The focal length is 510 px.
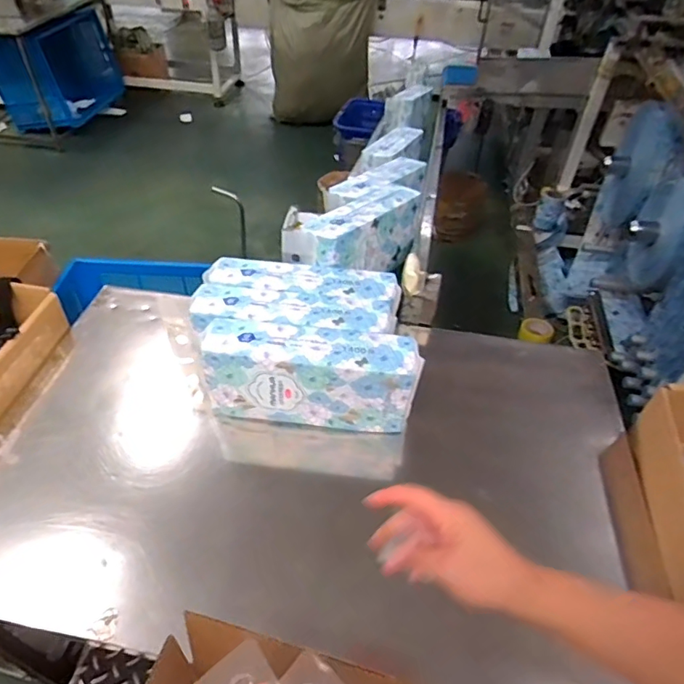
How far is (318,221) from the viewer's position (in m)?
1.034

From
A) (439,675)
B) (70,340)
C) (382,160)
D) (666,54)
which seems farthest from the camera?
(666,54)

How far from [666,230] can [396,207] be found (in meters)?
1.222

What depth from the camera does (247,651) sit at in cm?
38.6

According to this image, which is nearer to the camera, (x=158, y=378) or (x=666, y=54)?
(x=158, y=378)

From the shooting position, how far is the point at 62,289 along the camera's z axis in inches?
72.71

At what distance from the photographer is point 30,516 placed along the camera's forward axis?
0.815 m

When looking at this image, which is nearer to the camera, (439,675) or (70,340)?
(439,675)

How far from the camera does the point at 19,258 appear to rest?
1.625m

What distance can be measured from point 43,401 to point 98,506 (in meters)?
0.223

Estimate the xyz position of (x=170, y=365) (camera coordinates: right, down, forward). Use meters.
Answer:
(-0.350, 0.048, 1.019)

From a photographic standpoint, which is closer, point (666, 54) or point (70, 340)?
point (70, 340)

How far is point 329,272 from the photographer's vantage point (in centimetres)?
99.7

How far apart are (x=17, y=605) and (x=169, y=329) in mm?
508

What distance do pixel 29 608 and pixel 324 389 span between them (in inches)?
20.86

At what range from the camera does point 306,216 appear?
1457 mm

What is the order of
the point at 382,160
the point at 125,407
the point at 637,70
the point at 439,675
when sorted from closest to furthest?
the point at 439,675, the point at 125,407, the point at 382,160, the point at 637,70

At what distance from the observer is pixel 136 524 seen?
2.795 feet

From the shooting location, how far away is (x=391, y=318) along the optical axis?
0.904 m

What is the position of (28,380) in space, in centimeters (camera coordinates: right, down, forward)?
(-60.5, 7.3, 94.9)

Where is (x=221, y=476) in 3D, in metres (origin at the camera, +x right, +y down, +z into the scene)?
(-0.238, 0.264, 0.976)

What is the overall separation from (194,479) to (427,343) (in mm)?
572

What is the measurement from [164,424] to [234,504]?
23.2 centimetres
